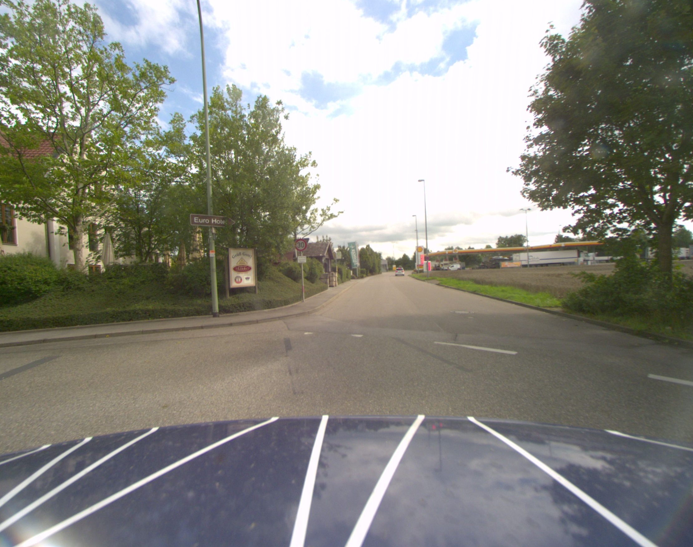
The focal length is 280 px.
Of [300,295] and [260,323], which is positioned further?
[300,295]

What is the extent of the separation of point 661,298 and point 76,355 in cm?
1315

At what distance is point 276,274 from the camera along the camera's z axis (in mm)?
14055

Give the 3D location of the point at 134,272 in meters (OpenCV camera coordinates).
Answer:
(-7.32, -0.03, 9.16)

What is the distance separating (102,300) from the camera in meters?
8.15

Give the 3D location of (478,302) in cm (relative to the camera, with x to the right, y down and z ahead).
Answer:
(633, 143, 1441)

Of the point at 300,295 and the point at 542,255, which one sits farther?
the point at 542,255

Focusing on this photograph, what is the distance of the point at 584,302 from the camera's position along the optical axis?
362 inches

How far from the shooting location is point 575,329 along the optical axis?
8.21 metres

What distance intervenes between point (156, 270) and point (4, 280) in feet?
11.7

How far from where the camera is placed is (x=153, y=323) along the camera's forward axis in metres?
8.10

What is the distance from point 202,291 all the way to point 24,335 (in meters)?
4.47

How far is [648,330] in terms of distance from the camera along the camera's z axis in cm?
734

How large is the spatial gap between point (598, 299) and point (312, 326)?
8.33 meters

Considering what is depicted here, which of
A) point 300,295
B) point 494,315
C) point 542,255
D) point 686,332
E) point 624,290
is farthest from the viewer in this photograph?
point 542,255

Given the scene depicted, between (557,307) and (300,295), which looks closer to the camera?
(557,307)

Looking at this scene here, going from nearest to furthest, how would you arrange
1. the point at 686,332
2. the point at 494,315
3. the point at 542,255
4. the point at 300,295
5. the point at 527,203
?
the point at 686,332 < the point at 527,203 < the point at 494,315 < the point at 300,295 < the point at 542,255

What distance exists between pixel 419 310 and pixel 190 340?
858 centimetres

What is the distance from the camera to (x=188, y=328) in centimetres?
796

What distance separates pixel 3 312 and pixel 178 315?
4468 millimetres

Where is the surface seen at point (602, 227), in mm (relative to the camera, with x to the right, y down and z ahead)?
(7806, -1420, 9370)

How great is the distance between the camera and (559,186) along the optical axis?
8.71 meters

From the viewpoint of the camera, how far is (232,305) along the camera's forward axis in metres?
9.29
